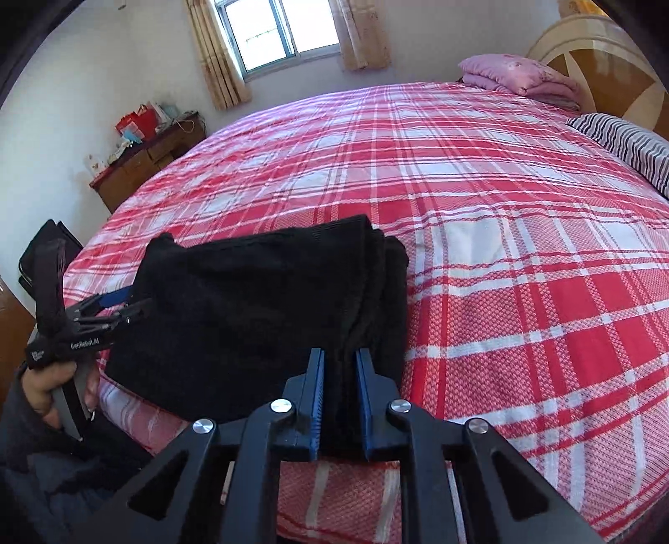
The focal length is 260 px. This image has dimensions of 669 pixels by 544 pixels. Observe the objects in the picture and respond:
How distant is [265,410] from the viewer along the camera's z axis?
7.3cm

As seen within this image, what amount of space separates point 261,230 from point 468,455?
0.865 feet

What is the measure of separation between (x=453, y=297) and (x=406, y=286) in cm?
3.0

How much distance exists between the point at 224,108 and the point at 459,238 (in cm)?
258.0

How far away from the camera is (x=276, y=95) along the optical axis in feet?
5.903

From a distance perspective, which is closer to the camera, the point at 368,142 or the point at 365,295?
the point at 365,295

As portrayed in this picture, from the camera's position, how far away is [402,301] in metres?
0.141

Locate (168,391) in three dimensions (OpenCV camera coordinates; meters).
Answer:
(-0.121, 0.074, 0.145)

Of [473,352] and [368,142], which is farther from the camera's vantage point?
[368,142]

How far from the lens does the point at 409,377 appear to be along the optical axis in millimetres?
119

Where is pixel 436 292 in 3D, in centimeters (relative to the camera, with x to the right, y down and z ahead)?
(6.0, 0.3, 14.8)

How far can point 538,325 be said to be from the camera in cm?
10.7

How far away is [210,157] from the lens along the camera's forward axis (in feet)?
2.087

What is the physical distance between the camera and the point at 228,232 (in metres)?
0.288

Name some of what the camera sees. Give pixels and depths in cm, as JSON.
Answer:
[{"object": "red-and-white plaid bed", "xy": [481, 188], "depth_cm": 22.0}]

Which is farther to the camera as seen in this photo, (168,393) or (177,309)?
(177,309)

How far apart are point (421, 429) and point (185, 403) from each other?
15.2 centimetres

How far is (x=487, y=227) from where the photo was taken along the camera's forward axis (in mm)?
166
